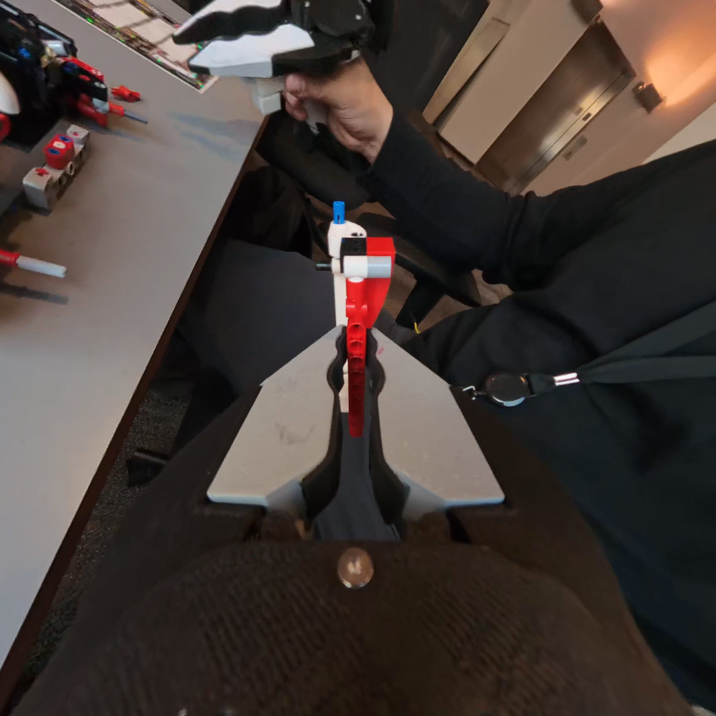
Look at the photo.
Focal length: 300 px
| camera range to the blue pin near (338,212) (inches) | 5.0 |
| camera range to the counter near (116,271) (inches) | 6.6 |
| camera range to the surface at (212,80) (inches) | 13.9 |
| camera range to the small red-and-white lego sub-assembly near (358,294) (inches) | 4.5 |
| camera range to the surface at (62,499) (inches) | 4.3 |
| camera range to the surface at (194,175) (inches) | 9.7 |
